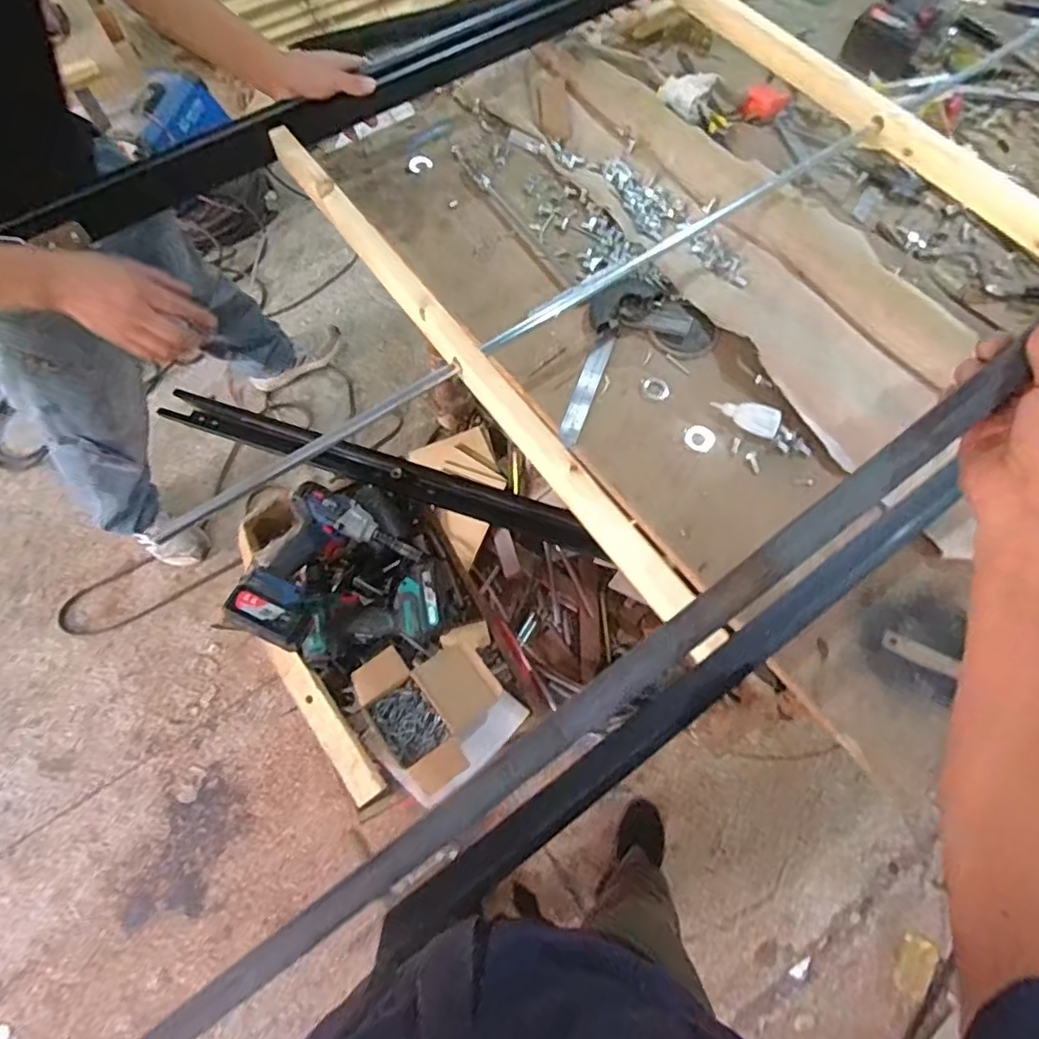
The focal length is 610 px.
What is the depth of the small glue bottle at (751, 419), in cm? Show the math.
Edges: (711, 403), (780, 427)
Real size ≈ 9.6 cm
Size in pixels = √((780 − 711)² + (427 − 403)²) = 73 px
Depth = focal length × real size / size in pixels = 610 × 9.6 / 73 = 80.2 cm
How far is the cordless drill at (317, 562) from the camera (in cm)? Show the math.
Edges: (224, 607), (434, 607)
Real size ≈ 32.0 cm
Size in pixels = 434 − 224 = 210 px
Depth = focal length × real size / size in pixels = 610 × 32.0 / 210 = 93.0 cm
